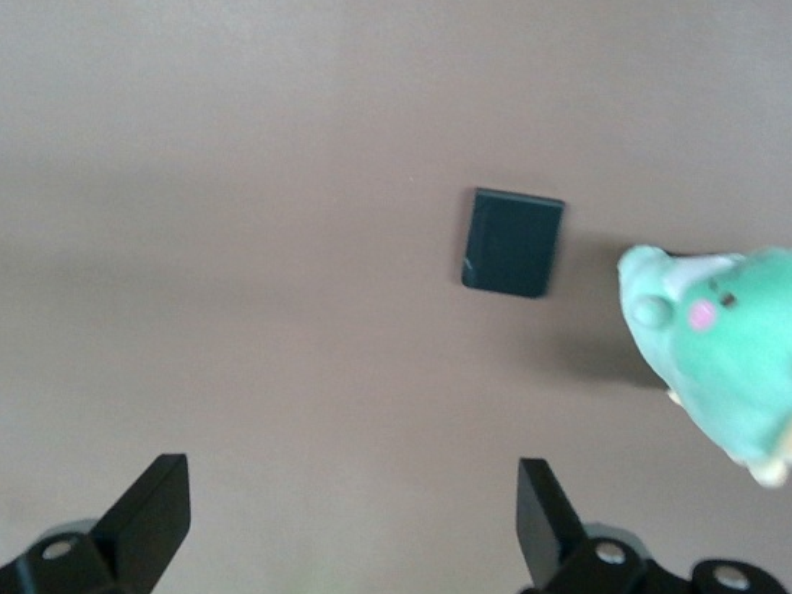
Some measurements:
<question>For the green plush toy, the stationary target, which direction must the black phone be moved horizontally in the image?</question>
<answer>Right.</answer>
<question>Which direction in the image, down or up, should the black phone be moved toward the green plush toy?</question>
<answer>Down.</answer>
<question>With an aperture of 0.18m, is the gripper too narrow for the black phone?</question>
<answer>Nope.</answer>
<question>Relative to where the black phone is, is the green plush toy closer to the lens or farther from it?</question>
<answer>Closer.</answer>
